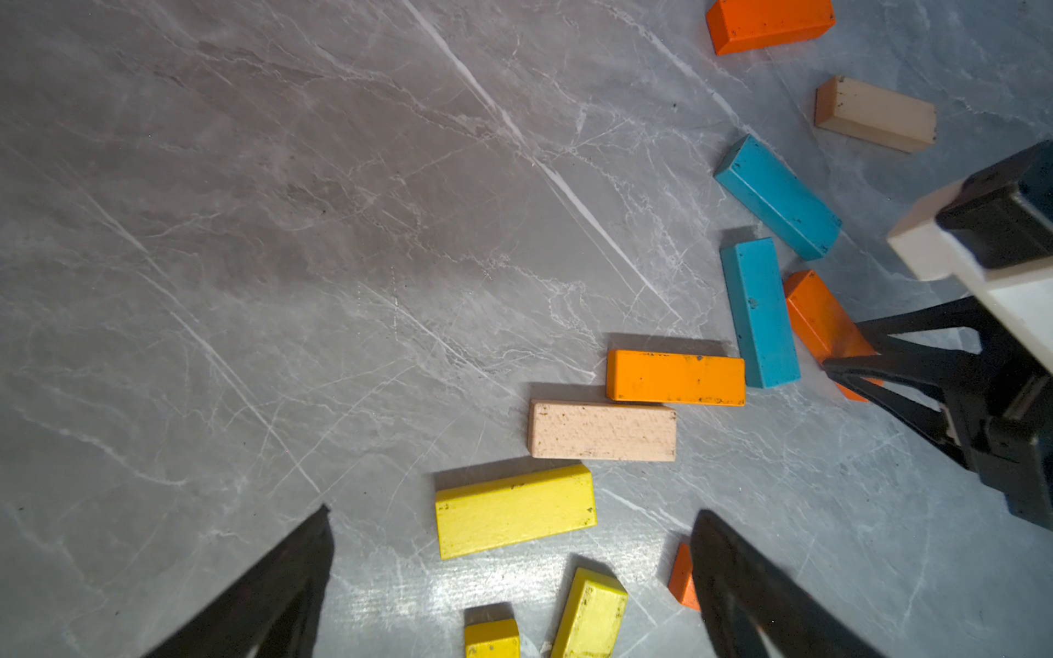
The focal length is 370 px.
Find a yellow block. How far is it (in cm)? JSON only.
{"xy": [491, 515], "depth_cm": 19.9}
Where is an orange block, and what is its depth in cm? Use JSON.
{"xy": [828, 332], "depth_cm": 24.8}
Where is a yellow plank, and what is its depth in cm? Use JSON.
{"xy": [590, 624], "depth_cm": 20.5}
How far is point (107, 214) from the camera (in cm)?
18.9
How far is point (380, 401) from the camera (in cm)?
20.7
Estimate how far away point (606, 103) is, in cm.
24.1
